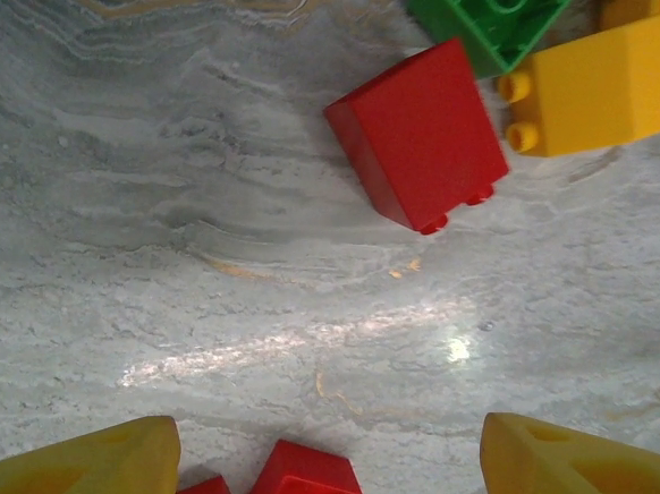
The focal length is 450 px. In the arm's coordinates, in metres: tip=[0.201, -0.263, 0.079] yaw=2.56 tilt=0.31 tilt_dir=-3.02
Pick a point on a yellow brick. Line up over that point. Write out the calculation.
Yellow brick: pixel (594, 85)
Going straight down, the gripper lands at: (284, 329)
Error right in the picture ≈ 0.085 m
Error up in the picture ≈ 0.076 m
Picture right, in the arm's axes = (cos(yaw), sin(yaw)) = (cos(2.56), sin(2.56)) = (-0.836, 0.549)
Picture up, in the arm's axes = (-sin(yaw), cos(yaw)) = (-0.549, -0.836)
Move = error right × picture right + error up × picture up = 0.085 × (-0.836, 0.549) + 0.076 × (-0.549, -0.836) = (-0.113, -0.017) m
Target = tip + move = (0.201, -0.263) + (-0.113, -0.017) = (0.088, -0.280) m
Distance to move = √((-0.113)² + (-0.017)²) = 0.114 m
Lined up to begin with (within 0.02 m)? 0.114 ≥ 0.02, so no
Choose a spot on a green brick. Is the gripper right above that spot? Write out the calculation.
Green brick: pixel (492, 28)
Going straight down, the gripper lands at: (284, 329)
Error right in the picture ≈ 0.057 m
Error up in the picture ≈ 0.091 m
Picture right, in the arm's axes = (cos(yaw), sin(yaw)) = (cos(2.56), sin(2.56)) = (-0.836, 0.549)
Picture up, in the arm's axes = (-sin(yaw), cos(yaw)) = (-0.549, -0.836)
Move = error right × picture right + error up × picture up = 0.057 × (-0.836, 0.549) + 0.091 × (-0.549, -0.836) = (-0.098, -0.045) m
Target = tip + move = (0.201, -0.263) + (-0.098, -0.045) = (0.103, -0.308) m
Distance to move = √((-0.098)² + (-0.045)²) = 0.108 m
Lined up (within 0.02 m)? 0.108 ≥ 0.02, so no
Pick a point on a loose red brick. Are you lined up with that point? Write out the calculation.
Loose red brick: pixel (419, 135)
Going straight down, the gripper lands at: (284, 329)
Error right in the picture ≈ 0.032 m
Error up in the picture ≈ 0.063 m
Picture right, in the arm's axes = (cos(yaw), sin(yaw)) = (cos(2.56), sin(2.56)) = (-0.836, 0.549)
Picture up, in the arm's axes = (-sin(yaw), cos(yaw)) = (-0.549, -0.836)
Move = error right × picture right + error up × picture up = 0.032 × (-0.836, 0.549) + 0.063 × (-0.549, -0.836) = (-0.061, -0.035) m
Target = tip + move = (0.201, -0.263) + (-0.061, -0.035) = (0.140, -0.298) m
Distance to move = √((-0.061)² + (-0.035)²) = 0.070 m
Lined up (within 0.02 m)? 0.070 ≥ 0.02, so no
